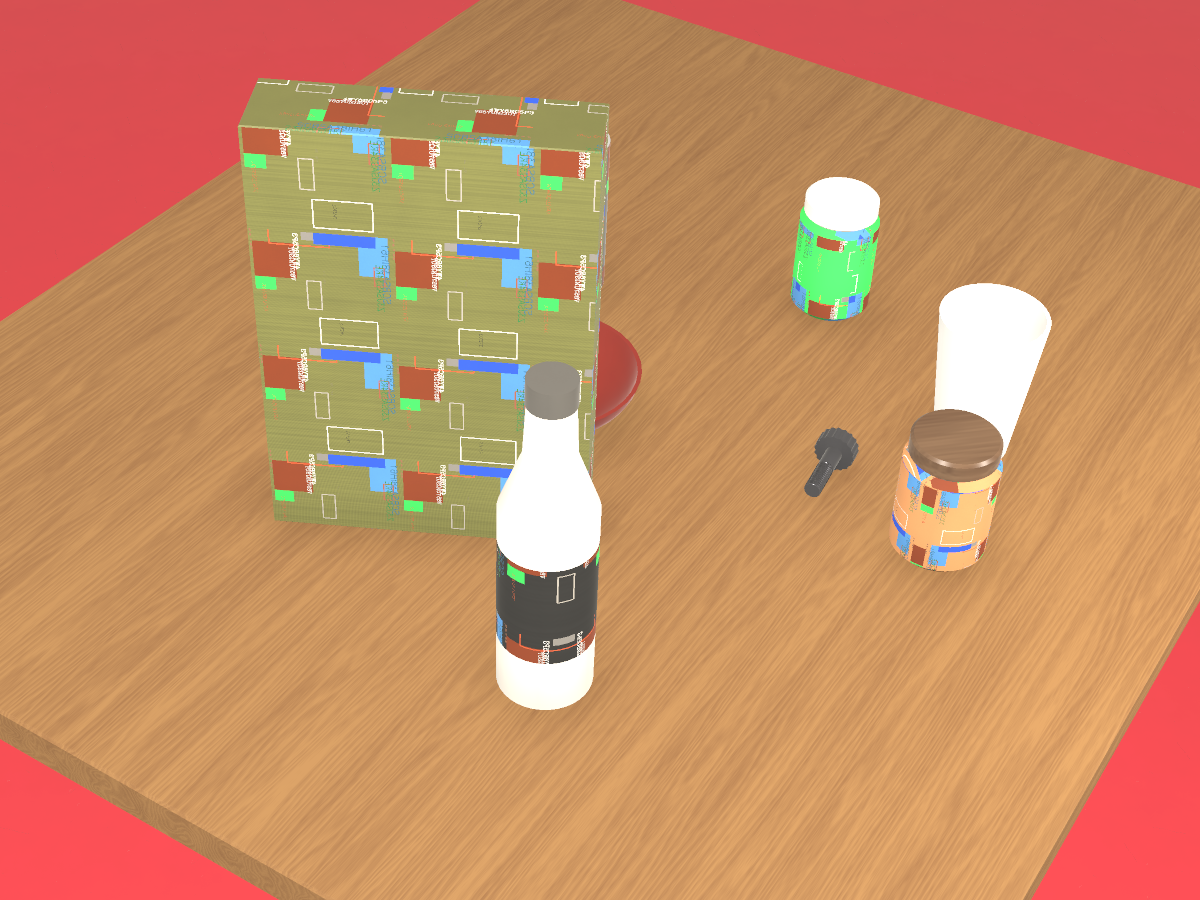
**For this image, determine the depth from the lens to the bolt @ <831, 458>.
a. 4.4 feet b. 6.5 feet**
a

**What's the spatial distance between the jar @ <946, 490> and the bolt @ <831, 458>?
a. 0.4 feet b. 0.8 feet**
a

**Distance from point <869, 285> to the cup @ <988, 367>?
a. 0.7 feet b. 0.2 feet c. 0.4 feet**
a

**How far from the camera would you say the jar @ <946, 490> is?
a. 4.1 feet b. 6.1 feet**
a

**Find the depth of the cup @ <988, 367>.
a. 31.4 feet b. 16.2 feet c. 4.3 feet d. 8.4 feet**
c

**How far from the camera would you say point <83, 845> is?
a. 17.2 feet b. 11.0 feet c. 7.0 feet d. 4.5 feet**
c

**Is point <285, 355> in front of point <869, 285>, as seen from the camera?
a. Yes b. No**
a

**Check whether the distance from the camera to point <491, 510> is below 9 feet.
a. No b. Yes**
b

